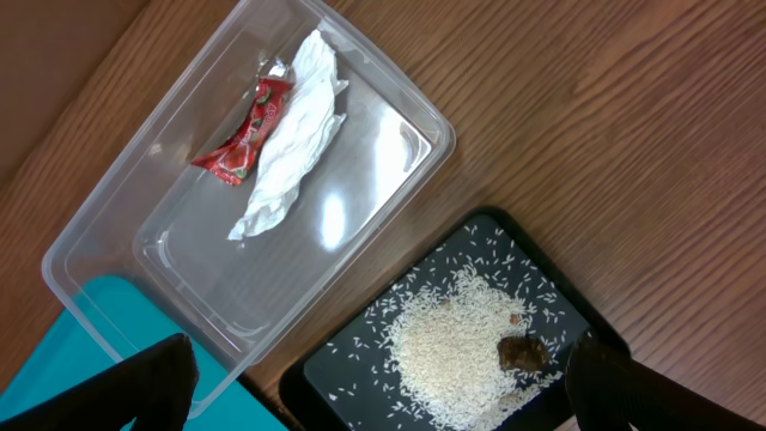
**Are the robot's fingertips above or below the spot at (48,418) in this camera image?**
Above.

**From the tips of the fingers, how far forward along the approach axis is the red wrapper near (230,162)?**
Approx. 11.3 in.

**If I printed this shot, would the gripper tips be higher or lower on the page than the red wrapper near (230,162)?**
Lower.

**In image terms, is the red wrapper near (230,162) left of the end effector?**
Yep.

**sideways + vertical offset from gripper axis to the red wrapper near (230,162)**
5.7 in left, 1.5 in down.

